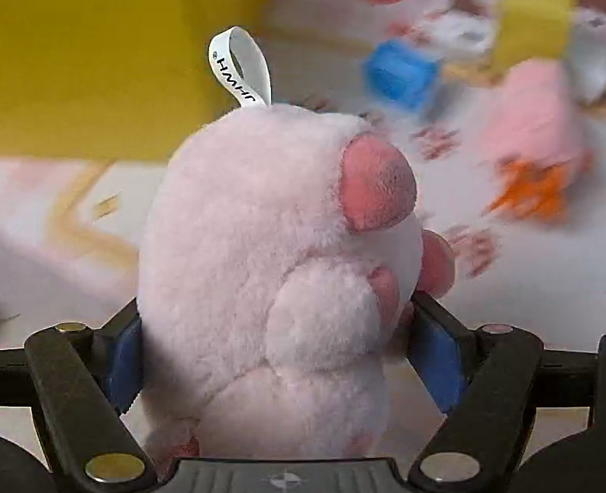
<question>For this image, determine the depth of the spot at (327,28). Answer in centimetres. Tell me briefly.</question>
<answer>From the viewpoint of this photo, the spot at (327,28) is 38.1 centimetres away.</answer>
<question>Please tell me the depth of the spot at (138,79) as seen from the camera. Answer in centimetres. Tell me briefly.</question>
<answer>The spot at (138,79) appears at a camera distance of 25.8 centimetres.</answer>
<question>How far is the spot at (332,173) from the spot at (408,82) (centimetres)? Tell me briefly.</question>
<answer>The distance from the spot at (332,173) to the spot at (408,82) is 23.4 centimetres.</answer>
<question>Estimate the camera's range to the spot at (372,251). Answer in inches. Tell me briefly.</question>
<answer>From the viewpoint of this photo, the spot at (372,251) is 4.3 inches away.</answer>
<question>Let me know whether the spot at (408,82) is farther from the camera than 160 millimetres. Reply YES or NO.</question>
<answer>YES.</answer>
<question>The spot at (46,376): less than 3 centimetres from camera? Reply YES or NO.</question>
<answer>NO.</answer>
